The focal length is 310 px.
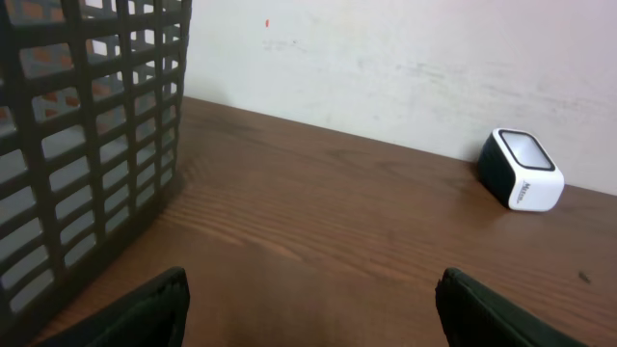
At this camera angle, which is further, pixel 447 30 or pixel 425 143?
pixel 425 143

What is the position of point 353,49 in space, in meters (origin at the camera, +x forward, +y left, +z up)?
(0.540, -0.074, 0.215)

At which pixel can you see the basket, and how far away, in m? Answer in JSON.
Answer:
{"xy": [87, 125], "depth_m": 0.195}

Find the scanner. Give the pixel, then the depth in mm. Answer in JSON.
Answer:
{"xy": [522, 169], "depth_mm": 450}

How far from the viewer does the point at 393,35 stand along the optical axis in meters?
0.519

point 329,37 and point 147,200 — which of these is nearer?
point 147,200

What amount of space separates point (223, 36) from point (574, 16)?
566 millimetres

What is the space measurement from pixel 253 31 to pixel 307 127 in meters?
0.197

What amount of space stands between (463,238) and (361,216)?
13.1 cm

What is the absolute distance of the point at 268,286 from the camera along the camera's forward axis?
0.289 meters

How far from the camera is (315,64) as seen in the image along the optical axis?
56.2 cm

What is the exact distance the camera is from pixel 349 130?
0.617m

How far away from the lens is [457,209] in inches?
17.58

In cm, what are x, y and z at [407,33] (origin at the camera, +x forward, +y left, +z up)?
(51.5, -16.0, 23.3)

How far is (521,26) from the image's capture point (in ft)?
1.598

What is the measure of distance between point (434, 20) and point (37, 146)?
0.533m

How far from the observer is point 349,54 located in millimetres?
545

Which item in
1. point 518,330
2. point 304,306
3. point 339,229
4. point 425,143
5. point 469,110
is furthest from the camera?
point 425,143

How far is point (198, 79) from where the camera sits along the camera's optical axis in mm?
612
